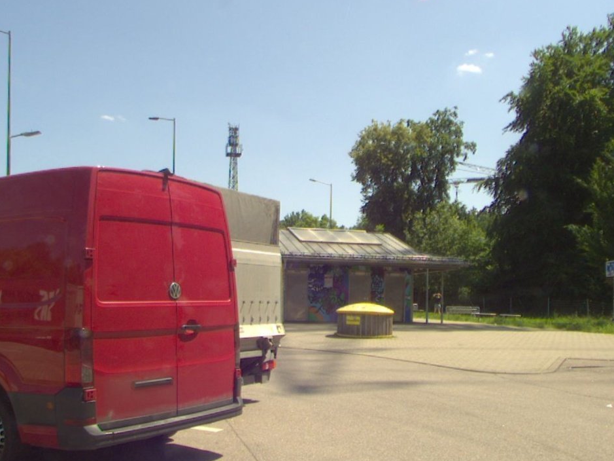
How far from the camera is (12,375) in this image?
16.7 feet

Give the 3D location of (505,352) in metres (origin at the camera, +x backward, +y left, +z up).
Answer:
(-17.07, -5.27, -3.12)

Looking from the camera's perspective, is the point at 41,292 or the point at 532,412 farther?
the point at 532,412

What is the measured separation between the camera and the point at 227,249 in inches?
243

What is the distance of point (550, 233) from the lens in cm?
5002

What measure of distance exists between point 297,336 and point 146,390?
1659 centimetres

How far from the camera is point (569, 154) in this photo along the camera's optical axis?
5122 centimetres

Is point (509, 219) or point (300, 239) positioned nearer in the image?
point (300, 239)

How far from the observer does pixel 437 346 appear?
18.3m

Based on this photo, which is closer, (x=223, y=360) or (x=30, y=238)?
(x=30, y=238)

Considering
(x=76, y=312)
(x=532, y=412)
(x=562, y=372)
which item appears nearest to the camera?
(x=76, y=312)

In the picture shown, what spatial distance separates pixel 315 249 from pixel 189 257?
23.5 metres

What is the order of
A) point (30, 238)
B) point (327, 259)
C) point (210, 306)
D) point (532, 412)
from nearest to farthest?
point (30, 238), point (210, 306), point (532, 412), point (327, 259)

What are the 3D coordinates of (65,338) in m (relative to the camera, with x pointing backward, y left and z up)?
(-4.81, 1.86, -0.80)

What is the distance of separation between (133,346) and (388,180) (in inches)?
2368

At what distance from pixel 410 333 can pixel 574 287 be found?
30.6 meters

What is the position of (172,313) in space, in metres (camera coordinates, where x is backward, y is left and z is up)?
(-5.40, 1.15, -0.68)

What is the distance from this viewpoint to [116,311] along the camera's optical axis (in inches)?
194

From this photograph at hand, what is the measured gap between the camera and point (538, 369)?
1353 centimetres

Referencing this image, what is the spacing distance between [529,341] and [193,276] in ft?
56.2

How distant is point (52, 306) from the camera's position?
4.92 m

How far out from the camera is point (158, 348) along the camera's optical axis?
5241 millimetres

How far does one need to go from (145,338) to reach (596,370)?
37.4ft
